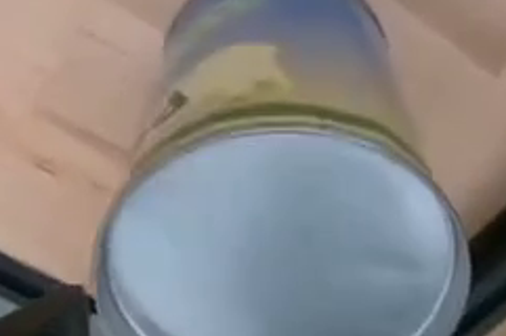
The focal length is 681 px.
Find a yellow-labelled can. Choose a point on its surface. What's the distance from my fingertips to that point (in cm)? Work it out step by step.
Where the fingertips would meet: pixel (327, 309), depth ≈ 10.9 cm
Yellow-labelled can: pixel (275, 210), depth ≈ 10.6 cm
Forward = object depth - fingertip depth = 10.6 - 10.9 = -0.3 cm
Right of the fingertips ≈ -0.8 cm
Down from the fingertips ≈ -1.6 cm
Distance = √(forward² + right² + down²) = √((-0.3)² + (-0.8)² + (-1.6)²) = 1.8 cm
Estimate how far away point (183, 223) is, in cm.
10.7
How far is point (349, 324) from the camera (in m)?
0.118
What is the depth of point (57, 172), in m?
0.219
